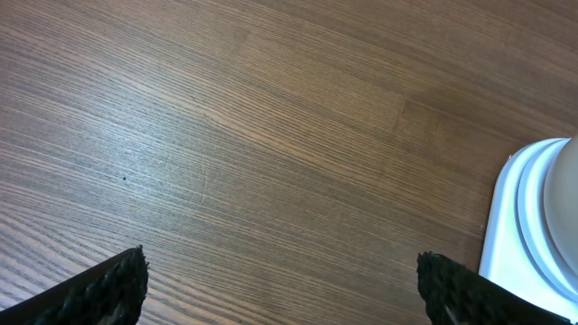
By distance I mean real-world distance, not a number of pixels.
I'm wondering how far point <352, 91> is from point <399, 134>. Approximately 6.0 cm.
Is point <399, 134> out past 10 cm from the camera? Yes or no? Yes.
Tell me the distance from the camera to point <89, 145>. Approximately 23.0 cm.
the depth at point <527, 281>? Approximately 23.6 cm.
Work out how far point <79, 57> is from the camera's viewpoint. Approximately 24.6 cm.
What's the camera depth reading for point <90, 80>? Approximately 24.2 cm.
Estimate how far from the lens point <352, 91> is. Approximately 27.8 cm.
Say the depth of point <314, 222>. Approximately 24.4 cm.
